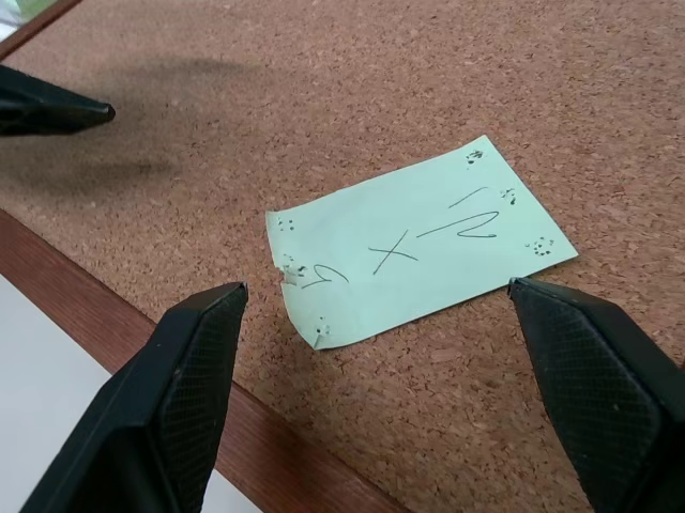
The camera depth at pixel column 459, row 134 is 0.138 m.
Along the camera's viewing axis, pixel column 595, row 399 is 0.069 m out.
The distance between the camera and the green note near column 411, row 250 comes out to 0.119 m.
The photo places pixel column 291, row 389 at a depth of 0.106 m.
